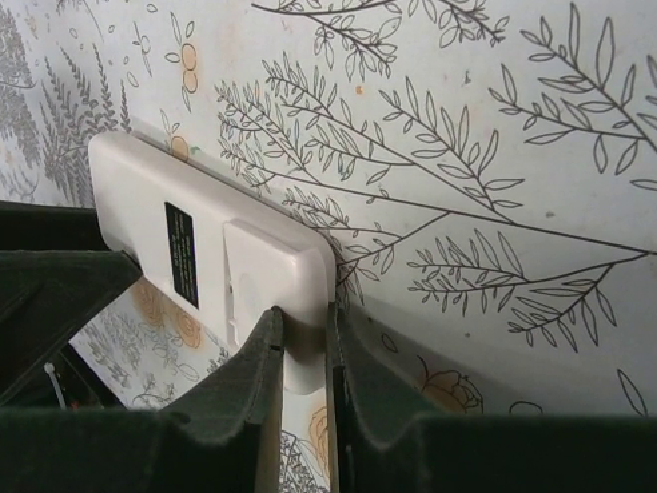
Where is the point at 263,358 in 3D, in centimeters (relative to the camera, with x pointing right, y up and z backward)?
(-1.3, -2.2, -10.4)

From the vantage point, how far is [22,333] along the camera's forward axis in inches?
7.56

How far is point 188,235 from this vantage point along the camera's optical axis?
0.173 meters

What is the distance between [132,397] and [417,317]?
265mm

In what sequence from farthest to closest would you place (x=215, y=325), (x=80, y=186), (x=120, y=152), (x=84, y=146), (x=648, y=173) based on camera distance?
(x=80, y=186) → (x=84, y=146) → (x=120, y=152) → (x=215, y=325) → (x=648, y=173)

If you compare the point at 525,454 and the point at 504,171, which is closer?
the point at 525,454

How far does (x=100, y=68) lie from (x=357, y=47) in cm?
15.7

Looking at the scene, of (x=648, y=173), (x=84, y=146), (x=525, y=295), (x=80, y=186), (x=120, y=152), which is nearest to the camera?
(x=648, y=173)

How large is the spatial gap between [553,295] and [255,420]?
66mm

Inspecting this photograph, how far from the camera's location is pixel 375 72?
123 millimetres

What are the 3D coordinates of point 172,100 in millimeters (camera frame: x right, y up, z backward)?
(-58, 54, -193)

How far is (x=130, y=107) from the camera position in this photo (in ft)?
0.724

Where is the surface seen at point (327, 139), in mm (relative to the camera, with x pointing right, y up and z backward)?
(0, 28, -140)

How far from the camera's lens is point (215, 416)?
0.076m

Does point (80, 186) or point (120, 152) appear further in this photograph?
point (80, 186)

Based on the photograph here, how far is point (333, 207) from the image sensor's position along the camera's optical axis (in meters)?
0.146

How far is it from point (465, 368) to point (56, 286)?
150 millimetres

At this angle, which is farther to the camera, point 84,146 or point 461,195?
point 84,146

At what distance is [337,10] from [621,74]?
67mm

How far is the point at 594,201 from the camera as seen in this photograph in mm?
95

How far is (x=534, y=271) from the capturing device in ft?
0.352

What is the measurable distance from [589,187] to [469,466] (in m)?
0.077

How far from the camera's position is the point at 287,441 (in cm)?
20.1
